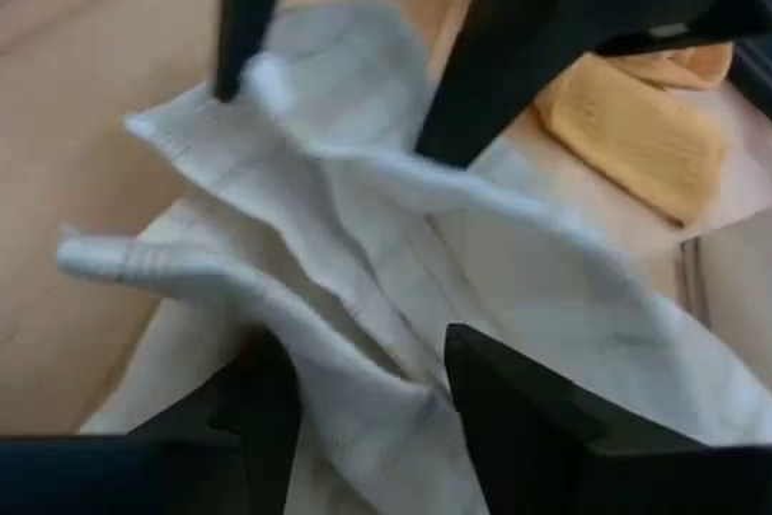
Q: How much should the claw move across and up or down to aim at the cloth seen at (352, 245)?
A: Just 5 mm left and 12 mm up.
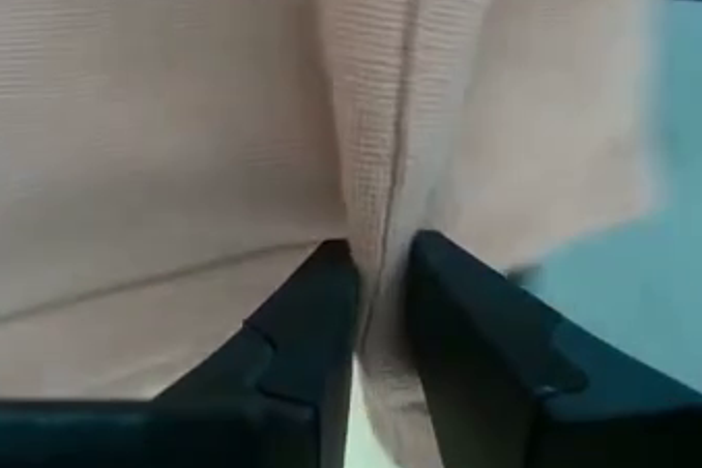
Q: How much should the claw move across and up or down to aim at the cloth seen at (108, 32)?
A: Just 45 mm left and 36 mm up.
